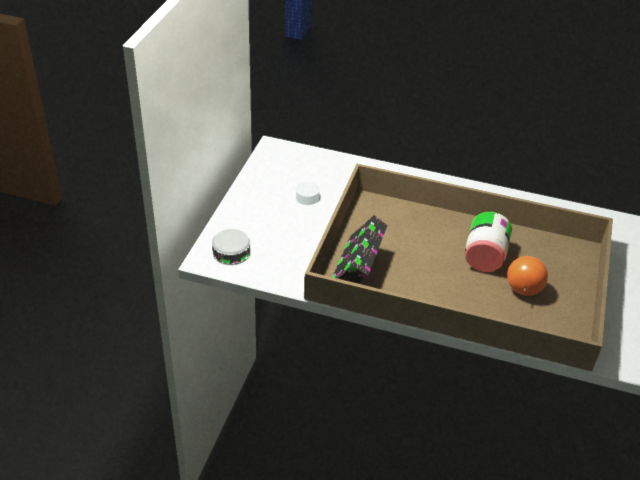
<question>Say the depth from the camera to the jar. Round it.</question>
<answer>6 ft</answer>
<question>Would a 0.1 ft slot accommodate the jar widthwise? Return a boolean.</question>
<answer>false</answer>
